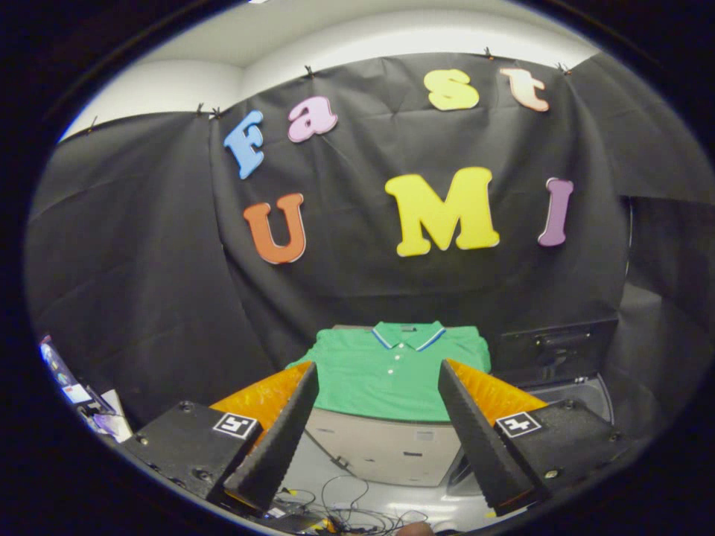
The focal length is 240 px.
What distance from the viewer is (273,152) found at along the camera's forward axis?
835 mm

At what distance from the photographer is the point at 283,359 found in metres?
1.191

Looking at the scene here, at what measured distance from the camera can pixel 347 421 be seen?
31.7 cm

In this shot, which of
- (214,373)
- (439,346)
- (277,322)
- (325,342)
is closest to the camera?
(439,346)

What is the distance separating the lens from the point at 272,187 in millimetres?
893

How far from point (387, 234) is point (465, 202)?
0.298 meters

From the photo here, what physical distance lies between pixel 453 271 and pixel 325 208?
0.539 metres

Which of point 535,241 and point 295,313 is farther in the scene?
point 295,313

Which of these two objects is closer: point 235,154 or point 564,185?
point 564,185

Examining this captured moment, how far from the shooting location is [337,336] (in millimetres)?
569

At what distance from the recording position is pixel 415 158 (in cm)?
71.2

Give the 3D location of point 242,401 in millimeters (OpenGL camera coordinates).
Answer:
(-59, -75, -90)

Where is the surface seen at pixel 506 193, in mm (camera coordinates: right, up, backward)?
(500, 295, -664)

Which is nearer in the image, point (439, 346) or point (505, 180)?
point (439, 346)

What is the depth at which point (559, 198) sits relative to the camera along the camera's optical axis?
594 millimetres

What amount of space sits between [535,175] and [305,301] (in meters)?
1.105

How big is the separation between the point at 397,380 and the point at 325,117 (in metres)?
0.973

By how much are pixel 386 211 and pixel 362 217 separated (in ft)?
0.292

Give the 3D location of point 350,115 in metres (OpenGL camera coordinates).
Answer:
(-0.045, 0.643, -0.711)

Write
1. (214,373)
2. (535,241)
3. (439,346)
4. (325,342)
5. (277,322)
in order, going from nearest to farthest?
(439,346) → (325,342) → (535,241) → (214,373) → (277,322)

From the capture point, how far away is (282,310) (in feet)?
3.508

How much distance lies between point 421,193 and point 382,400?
0.697 m

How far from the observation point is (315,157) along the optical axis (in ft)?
2.625
